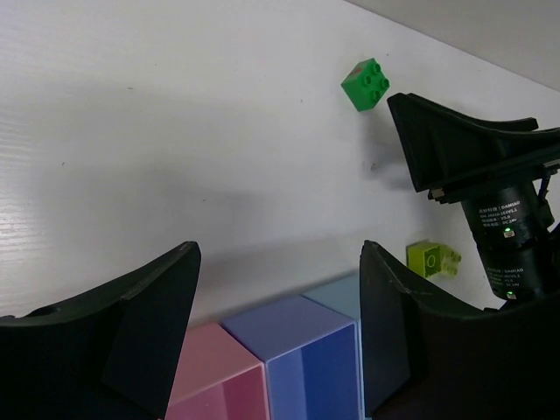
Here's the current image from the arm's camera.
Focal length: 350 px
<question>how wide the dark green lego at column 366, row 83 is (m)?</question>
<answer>0.036 m</answer>
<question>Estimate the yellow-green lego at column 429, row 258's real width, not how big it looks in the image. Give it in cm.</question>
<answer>3.5 cm</answer>
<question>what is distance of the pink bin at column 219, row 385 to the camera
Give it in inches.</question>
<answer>7.8 in</answer>
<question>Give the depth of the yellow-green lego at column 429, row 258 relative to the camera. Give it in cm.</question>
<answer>36.9 cm</answer>
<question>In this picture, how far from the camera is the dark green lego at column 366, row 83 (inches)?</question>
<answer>11.6 in</answer>
